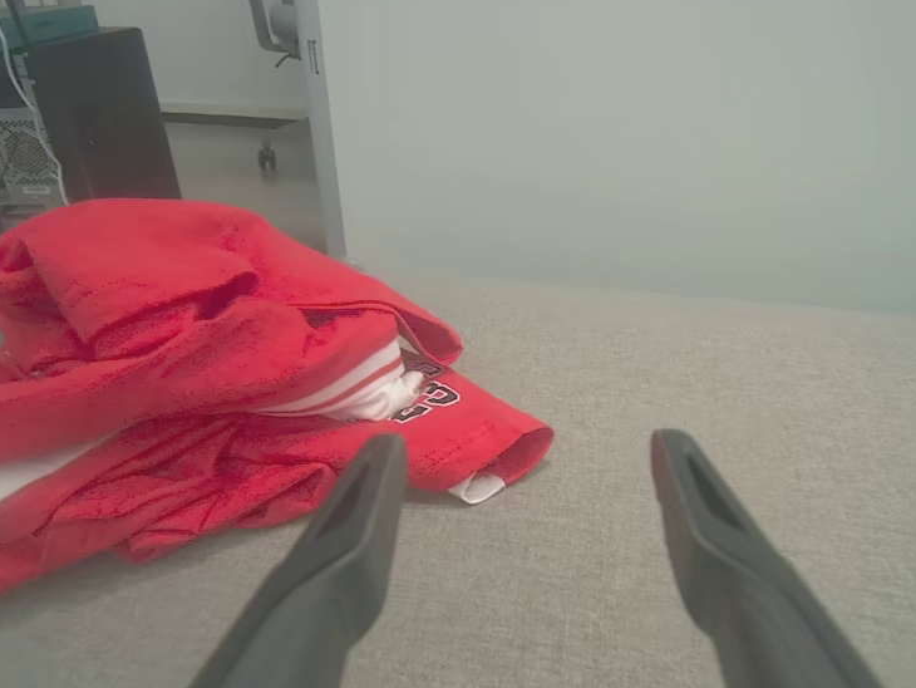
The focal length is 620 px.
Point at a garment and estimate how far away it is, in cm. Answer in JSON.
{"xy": [165, 389], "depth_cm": 21.6}
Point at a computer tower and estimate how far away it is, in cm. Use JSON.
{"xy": [63, 116], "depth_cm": 118.3}
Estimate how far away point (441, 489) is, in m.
0.27
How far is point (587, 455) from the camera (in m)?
0.31
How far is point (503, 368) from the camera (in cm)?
37.3
